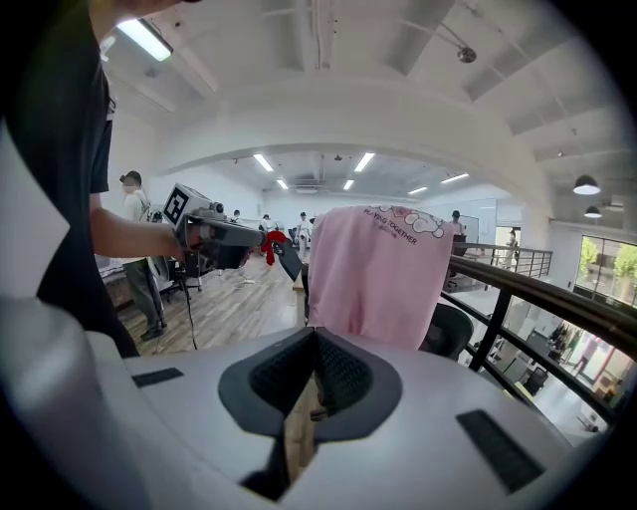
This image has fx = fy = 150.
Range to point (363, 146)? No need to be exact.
166 cm
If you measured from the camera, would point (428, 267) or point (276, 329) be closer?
point (428, 267)
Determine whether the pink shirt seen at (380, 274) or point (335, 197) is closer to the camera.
the pink shirt seen at (380, 274)
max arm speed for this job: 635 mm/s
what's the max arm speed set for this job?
it's set to 635 mm/s.
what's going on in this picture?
a pink garment is draped over something next to a black railing in a bright open room, while a person on the left holds a gripper device and other people stand in the background.
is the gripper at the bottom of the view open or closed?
it looks open, with a gap between its two dark jaws.
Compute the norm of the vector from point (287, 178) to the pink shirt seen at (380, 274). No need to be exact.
508 cm
